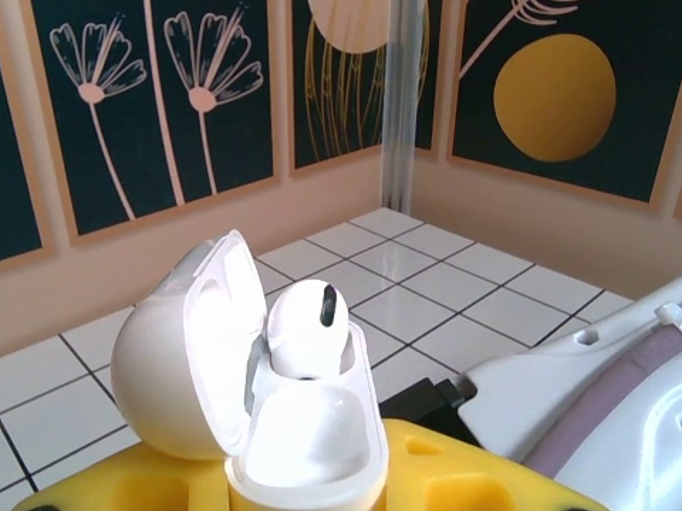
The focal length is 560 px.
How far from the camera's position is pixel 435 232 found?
0.946 metres

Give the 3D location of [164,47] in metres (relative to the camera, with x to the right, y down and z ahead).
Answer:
(-0.213, -0.251, 0.655)

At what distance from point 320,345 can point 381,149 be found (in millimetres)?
946

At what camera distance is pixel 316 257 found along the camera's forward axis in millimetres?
859

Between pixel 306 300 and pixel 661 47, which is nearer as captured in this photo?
pixel 306 300

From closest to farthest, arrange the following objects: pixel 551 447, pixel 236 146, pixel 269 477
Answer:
pixel 269 477 → pixel 551 447 → pixel 236 146

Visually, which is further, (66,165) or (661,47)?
(661,47)

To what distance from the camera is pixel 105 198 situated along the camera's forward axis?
66.3cm

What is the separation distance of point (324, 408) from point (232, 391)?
0.053 feet

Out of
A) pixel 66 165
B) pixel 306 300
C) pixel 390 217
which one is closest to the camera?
pixel 306 300

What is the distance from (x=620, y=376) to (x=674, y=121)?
2.331ft

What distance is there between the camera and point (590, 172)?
2.696 ft

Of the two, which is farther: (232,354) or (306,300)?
(306,300)

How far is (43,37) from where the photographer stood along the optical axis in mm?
554

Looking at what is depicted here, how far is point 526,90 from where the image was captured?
846 mm

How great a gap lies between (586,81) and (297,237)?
479 millimetres

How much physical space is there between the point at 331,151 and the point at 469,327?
38.3 centimetres

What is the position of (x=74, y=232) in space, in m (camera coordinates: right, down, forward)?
(-0.320, -0.028, 0.648)

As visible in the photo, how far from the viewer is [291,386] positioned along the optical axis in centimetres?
9.1

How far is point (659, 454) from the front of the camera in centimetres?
13.0

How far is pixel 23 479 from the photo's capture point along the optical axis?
18.65 inches

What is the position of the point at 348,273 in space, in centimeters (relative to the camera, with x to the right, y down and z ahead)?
(1.0, 2.5, 81.6)
